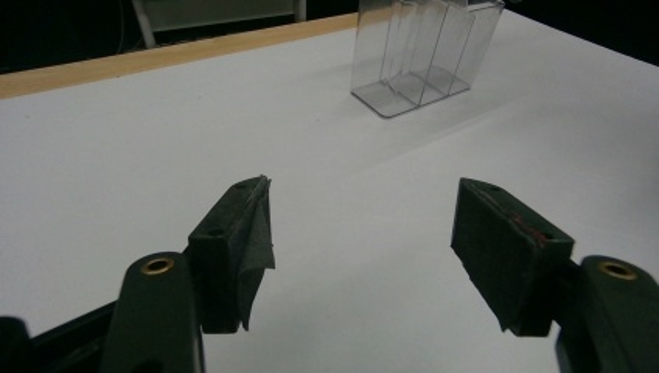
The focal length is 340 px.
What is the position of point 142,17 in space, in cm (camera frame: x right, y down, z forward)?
(-76.0, -68.5, 135.5)

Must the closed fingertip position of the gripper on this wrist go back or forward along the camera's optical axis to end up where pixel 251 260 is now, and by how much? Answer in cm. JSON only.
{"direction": "back", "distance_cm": 3.3}

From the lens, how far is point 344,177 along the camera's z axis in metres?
0.26

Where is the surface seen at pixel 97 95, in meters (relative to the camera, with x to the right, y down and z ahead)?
(-0.216, -0.085, 0.310)

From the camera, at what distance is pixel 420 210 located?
0.781 feet

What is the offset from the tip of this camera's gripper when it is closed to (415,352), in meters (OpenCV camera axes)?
(0.034, 0.076, 0.057)

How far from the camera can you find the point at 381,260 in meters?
0.21

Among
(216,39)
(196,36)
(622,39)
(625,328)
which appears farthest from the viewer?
(196,36)

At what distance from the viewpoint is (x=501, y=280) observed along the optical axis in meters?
0.08

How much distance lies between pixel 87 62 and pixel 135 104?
6.07 inches

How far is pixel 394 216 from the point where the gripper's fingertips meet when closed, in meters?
0.12

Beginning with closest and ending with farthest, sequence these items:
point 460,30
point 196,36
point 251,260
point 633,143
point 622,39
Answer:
1. point 251,260
2. point 460,30
3. point 633,143
4. point 622,39
5. point 196,36

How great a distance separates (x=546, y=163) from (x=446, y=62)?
0.12 meters

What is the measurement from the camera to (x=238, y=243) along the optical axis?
0.07 m

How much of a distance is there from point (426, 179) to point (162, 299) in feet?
0.75

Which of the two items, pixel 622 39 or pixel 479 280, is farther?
pixel 622 39

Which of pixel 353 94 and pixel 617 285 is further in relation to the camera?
pixel 353 94

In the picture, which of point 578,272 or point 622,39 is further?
point 622,39

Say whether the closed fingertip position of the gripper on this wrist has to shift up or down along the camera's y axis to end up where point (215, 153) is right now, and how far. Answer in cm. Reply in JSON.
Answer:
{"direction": "up", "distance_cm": 3.4}

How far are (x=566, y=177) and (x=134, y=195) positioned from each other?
1.082 ft

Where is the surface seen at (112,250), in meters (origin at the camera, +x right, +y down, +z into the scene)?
(-0.128, 0.038, 0.198)

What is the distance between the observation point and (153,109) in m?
0.30

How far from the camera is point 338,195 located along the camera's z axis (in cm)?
24.3

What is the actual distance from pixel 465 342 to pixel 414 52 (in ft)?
0.70

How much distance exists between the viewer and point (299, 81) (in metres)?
0.35

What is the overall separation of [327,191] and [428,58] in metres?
0.15

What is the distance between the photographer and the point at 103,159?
25.1 cm
